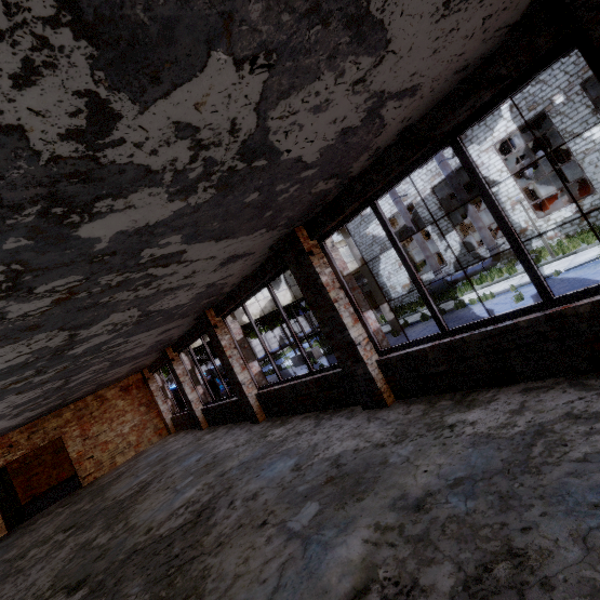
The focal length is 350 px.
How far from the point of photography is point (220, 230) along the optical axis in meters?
4.08

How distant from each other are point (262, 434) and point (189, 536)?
320 cm

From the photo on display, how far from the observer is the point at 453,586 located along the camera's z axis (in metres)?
2.15

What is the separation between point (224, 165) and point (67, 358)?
570 cm

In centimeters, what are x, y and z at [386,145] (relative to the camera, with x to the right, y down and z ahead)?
(104, -187, 408)

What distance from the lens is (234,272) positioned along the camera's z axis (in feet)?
21.5

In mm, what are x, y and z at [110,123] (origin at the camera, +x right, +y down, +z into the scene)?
(-1003, -938, 1794)

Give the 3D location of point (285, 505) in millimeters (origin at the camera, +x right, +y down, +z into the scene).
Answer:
(-163, 2380, 4159)

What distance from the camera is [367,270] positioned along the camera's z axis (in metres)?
18.9

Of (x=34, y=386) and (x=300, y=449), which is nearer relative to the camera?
(x=300, y=449)

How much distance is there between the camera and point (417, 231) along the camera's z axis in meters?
24.1

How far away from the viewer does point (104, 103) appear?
166cm

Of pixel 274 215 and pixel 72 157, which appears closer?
pixel 72 157

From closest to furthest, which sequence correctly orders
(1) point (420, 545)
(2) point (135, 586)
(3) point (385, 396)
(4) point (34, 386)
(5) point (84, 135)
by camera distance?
1. (5) point (84, 135)
2. (1) point (420, 545)
3. (2) point (135, 586)
4. (3) point (385, 396)
5. (4) point (34, 386)

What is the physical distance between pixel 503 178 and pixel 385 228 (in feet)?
65.3

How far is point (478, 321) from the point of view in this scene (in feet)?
14.0

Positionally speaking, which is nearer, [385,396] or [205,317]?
[385,396]

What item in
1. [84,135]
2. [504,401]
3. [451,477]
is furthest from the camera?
[504,401]

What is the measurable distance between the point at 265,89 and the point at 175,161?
2.59ft

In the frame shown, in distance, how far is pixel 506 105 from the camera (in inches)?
740

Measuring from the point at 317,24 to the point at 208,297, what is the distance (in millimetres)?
6344

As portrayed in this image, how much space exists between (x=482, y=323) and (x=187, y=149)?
3802mm

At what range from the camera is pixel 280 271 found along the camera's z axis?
267 inches
